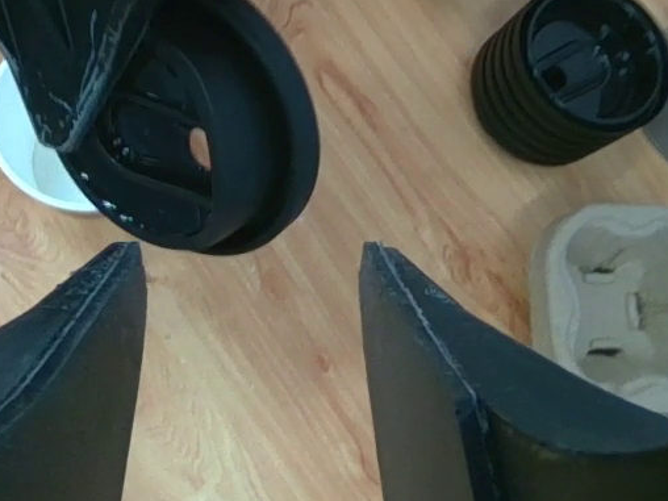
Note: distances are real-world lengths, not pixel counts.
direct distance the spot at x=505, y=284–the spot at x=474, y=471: 444 millimeters
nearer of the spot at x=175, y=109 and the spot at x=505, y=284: the spot at x=175, y=109
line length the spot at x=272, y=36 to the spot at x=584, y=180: 368 millimeters
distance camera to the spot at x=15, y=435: 71 millimeters
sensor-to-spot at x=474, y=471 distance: 73 millimeters
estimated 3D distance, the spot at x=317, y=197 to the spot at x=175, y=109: 269 millimeters
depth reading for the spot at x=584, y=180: 532 millimeters
